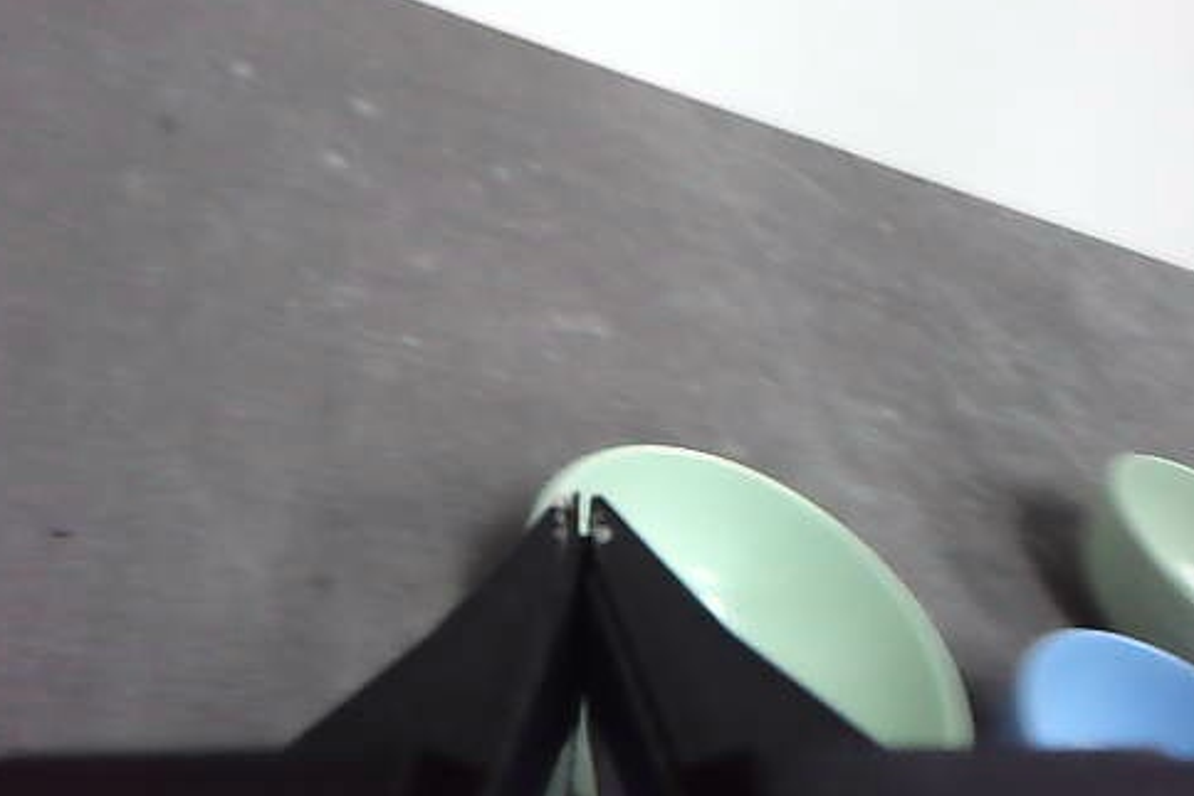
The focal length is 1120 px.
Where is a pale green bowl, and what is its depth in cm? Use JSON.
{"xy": [784, 604], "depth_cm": 37.6}
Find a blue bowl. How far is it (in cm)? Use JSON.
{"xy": [1170, 728], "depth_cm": 40.1}
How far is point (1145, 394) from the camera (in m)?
0.771
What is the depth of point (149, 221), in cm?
44.0
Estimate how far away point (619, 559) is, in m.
0.112
